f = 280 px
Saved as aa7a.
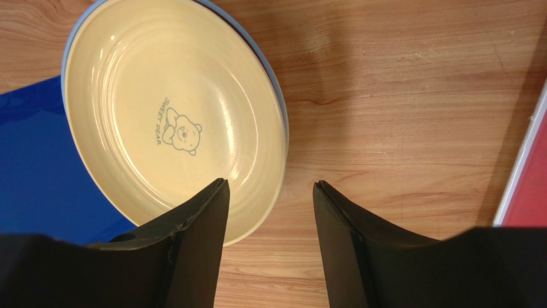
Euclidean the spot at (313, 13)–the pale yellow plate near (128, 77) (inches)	6.2
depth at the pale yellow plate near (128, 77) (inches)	9.1
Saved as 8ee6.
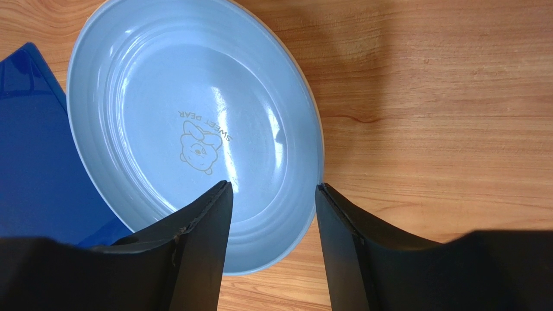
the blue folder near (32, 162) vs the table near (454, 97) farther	blue folder
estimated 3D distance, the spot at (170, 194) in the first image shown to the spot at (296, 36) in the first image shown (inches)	7.1
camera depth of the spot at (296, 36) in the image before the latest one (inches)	8.2
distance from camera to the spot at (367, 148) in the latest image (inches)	7.3
